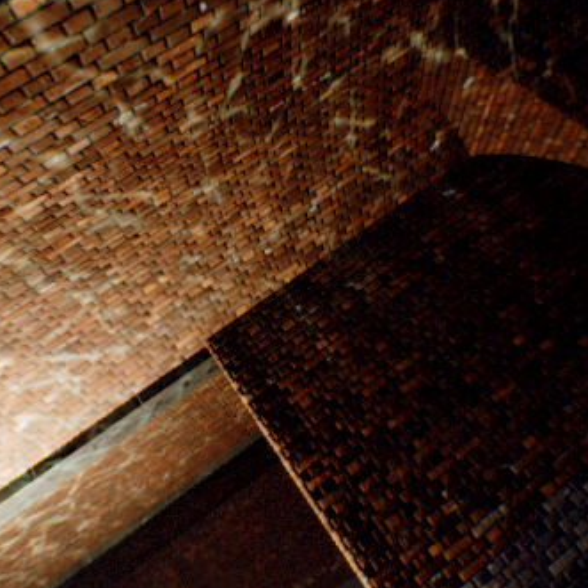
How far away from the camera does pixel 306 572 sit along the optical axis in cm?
1427

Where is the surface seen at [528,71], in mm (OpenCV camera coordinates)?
(2270, -2186, 5578)

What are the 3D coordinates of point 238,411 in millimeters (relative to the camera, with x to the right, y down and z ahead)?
(-973, 1961, 9846)

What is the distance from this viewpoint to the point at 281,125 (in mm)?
4444

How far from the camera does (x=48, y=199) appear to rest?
348 cm

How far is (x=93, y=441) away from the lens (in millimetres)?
5831

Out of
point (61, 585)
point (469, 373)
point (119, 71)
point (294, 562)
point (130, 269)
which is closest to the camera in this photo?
point (119, 71)

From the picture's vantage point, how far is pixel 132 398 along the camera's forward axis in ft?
19.4

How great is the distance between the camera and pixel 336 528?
529 centimetres

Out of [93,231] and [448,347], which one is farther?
[448,347]

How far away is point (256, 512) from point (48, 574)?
6000mm

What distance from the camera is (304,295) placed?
20.1 feet

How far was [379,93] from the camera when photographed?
4.96 meters

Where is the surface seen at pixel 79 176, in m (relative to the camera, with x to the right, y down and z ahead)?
(-1.38, -0.75, 3.48)

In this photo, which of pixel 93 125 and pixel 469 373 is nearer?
pixel 93 125

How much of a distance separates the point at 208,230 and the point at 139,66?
2.06 metres

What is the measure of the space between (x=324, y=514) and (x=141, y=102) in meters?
3.92

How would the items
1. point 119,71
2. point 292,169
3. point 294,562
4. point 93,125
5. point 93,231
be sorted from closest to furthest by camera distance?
1. point 119,71
2. point 93,125
3. point 93,231
4. point 292,169
5. point 294,562

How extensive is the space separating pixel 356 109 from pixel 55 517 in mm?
7426

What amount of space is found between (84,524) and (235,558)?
6.08m

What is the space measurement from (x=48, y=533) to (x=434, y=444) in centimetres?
654

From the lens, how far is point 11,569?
897 centimetres

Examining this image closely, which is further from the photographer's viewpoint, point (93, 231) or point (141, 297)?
point (141, 297)
